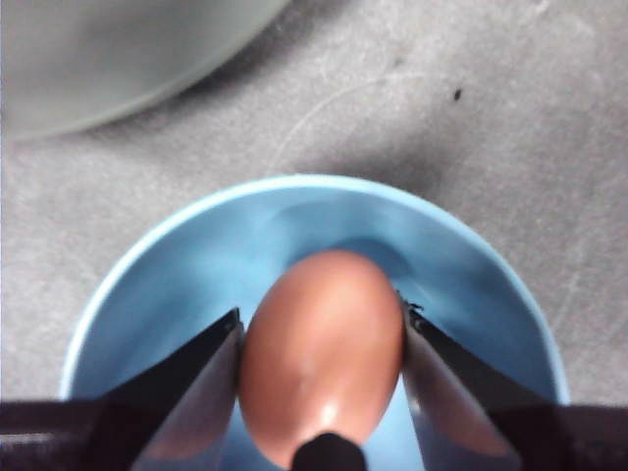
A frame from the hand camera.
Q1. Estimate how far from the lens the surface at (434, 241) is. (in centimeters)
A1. Around 11.5 cm.

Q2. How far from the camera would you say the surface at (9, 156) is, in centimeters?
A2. Around 16.6 cm.

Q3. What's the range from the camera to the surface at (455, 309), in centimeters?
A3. Around 13.3 cm.

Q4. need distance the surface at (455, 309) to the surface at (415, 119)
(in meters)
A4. Around 0.070 m.

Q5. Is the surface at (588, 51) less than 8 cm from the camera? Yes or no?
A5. No.

